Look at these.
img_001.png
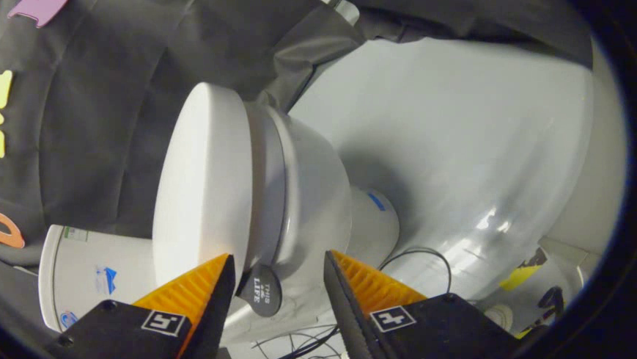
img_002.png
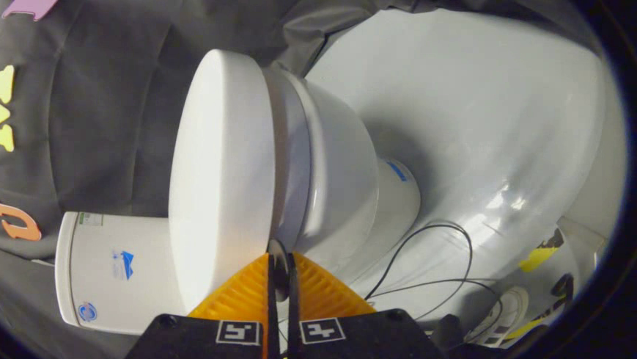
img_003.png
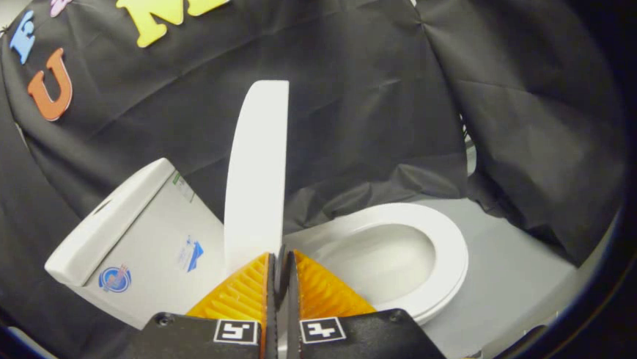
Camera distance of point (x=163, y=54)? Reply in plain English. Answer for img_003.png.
Roughly 61.0 centimetres.
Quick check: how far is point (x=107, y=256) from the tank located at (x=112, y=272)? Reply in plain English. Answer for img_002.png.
Just about 5.3 centimetres.
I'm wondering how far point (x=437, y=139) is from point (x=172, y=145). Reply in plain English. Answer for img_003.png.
About 119.0 centimetres, straight-line.
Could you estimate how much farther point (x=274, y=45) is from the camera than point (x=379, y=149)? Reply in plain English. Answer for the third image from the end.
It's 25.9 centimetres deeper.
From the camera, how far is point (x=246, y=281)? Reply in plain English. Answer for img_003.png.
Approximately 10.7 centimetres.
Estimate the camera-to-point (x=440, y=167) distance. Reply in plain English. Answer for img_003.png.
Maybe 108.6 centimetres.
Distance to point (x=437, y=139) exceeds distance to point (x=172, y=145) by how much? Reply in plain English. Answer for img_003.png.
By about 18.4 centimetres.
